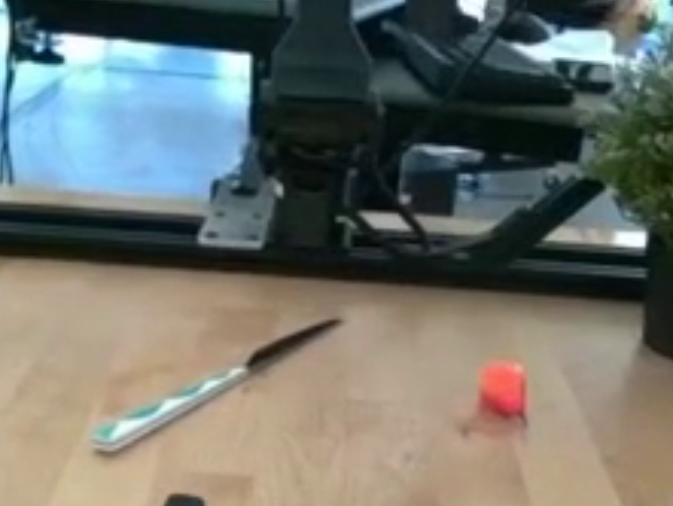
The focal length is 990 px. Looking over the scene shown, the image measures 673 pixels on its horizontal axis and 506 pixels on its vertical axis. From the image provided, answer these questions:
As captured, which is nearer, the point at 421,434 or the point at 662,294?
the point at 421,434

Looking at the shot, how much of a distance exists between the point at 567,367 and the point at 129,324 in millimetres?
288

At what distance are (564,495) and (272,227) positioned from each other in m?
0.358

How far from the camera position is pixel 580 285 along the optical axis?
75.8 centimetres

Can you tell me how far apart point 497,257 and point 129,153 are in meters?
3.211

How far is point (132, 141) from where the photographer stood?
4.018 metres

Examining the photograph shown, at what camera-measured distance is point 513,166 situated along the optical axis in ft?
3.690

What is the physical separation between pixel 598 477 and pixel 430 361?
0.152 metres

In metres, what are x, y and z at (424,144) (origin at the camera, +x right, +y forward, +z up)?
(0.099, 1.132, 0.118)

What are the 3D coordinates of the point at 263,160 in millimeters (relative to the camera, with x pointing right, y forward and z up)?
(-55, 766, 69)

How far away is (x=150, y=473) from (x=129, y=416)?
0.156 feet

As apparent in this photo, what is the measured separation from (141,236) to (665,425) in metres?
0.409

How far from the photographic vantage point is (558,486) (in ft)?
1.645

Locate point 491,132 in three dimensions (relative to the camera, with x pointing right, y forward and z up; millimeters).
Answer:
(173, 1119, 130)

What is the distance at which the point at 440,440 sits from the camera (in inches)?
21.19

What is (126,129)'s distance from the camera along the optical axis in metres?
4.172

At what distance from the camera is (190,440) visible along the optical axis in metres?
0.516

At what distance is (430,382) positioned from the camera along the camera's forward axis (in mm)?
603

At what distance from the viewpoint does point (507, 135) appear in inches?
44.08
